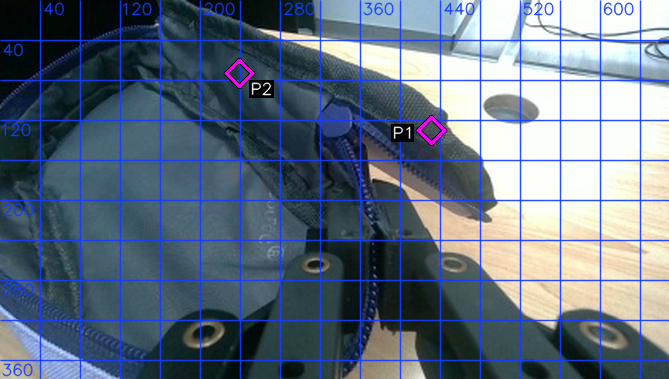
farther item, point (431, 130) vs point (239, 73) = Point (239, 73)
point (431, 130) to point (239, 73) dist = 110 mm
